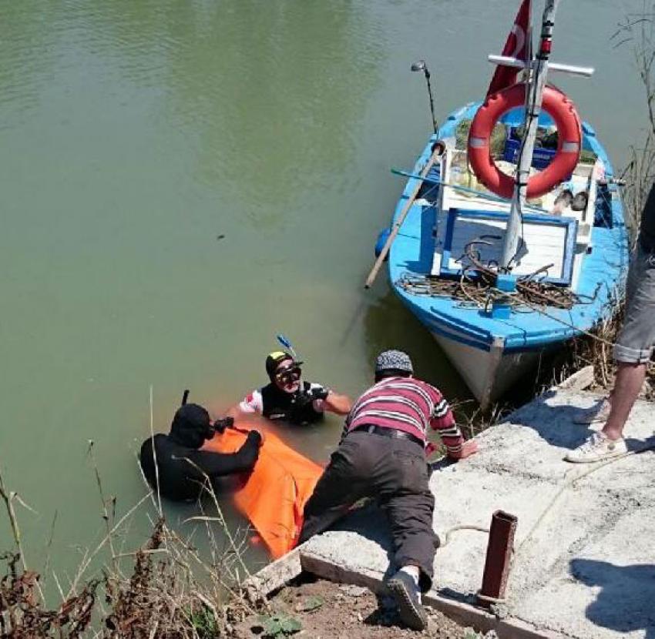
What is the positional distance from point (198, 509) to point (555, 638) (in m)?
2.61

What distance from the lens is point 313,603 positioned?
4.05 metres

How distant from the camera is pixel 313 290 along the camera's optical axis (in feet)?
27.7

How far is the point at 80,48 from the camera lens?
14789 mm

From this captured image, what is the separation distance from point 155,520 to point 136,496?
0.33 meters

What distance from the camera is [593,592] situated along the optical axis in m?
3.86

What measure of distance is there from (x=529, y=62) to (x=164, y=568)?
4.36m

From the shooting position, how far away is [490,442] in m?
5.25

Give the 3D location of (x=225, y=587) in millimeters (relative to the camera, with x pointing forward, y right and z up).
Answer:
(3770, -419, -1099)

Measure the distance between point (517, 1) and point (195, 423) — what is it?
15.6 meters

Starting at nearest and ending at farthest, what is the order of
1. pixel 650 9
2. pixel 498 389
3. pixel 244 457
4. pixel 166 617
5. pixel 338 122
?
pixel 166 617
pixel 244 457
pixel 498 389
pixel 338 122
pixel 650 9

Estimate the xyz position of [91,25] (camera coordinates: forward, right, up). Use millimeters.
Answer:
(15977, -4110, 5116)

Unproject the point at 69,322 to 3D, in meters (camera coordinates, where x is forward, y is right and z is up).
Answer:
(7.78, -2.18, -0.03)

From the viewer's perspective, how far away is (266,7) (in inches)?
696

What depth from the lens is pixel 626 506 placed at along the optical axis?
446 cm

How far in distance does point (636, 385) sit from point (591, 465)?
49 cm

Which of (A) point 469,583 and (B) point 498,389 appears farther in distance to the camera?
(B) point 498,389

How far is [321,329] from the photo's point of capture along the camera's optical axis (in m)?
7.82

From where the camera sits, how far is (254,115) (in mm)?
12469

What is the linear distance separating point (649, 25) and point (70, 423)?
12.6 meters

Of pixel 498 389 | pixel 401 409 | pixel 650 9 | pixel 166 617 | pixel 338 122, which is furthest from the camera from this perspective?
pixel 650 9

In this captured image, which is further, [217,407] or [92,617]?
[217,407]
